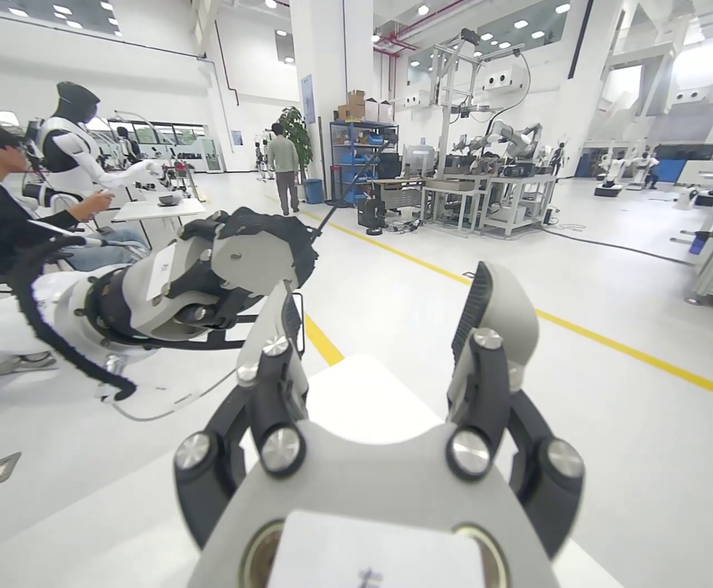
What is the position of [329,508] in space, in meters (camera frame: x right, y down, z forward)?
(-0.010, 0.047, 0.050)

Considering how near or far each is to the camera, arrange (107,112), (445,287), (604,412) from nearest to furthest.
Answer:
(604,412), (445,287), (107,112)

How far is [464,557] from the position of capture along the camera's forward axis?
41 millimetres

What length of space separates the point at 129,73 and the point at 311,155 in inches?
156.88

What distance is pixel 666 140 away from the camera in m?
4.79

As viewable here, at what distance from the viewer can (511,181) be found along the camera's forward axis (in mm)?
3307

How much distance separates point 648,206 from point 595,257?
3.99 m

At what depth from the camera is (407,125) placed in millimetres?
5982

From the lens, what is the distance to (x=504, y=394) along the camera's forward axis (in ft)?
0.22

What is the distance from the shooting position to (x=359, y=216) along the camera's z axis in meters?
4.06

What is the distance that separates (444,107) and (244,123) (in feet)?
16.98

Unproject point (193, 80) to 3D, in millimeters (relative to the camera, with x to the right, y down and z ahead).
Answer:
(-4189, -4426, 5651)

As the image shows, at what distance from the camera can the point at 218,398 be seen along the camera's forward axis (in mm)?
1248

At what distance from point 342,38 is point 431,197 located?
3.02 meters

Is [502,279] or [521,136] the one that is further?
[521,136]

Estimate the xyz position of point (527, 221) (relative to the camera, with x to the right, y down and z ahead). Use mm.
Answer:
(2255, -808, 3721)

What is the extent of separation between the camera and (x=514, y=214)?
11.262 ft

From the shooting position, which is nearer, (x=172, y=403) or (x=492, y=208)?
(x=172, y=403)

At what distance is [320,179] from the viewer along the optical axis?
5.10 m

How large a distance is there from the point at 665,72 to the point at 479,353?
25.280ft

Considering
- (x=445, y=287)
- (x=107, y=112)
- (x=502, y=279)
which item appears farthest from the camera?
(x=107, y=112)

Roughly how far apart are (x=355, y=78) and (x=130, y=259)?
4586mm

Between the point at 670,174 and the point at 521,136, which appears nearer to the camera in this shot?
the point at 521,136
